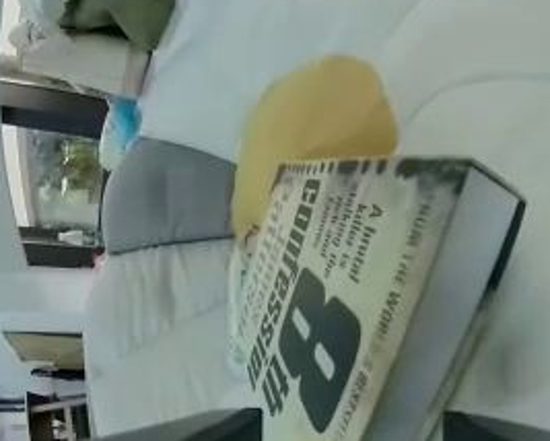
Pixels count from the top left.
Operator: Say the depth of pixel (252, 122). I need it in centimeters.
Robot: 49.0 cm.
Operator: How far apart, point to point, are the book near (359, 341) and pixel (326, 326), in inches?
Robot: 1.1 in.
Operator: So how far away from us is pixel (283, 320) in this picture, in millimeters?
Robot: 187 mm.
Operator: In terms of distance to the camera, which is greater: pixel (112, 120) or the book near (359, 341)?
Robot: Pixel (112, 120).
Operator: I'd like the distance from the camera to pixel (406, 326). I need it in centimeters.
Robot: 8.3 cm.
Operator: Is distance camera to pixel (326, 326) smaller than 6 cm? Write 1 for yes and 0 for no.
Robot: 0
